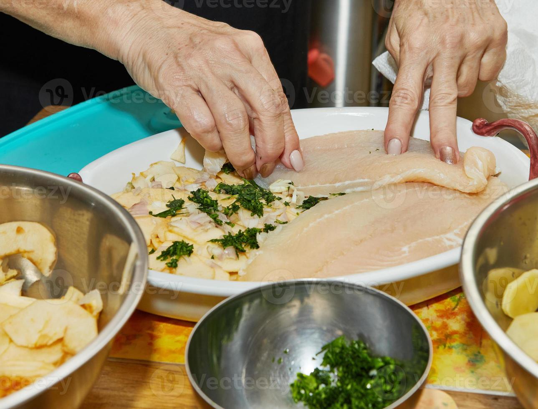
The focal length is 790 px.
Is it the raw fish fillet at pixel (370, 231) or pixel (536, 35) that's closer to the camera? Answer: Looks like the raw fish fillet at pixel (370, 231).
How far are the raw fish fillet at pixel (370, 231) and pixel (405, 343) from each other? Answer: Close to 13.1 cm.
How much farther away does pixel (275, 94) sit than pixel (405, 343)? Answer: Around 17.9 cm deeper.
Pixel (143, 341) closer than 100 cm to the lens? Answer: Yes
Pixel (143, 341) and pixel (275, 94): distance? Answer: Roughly 23.9 cm.
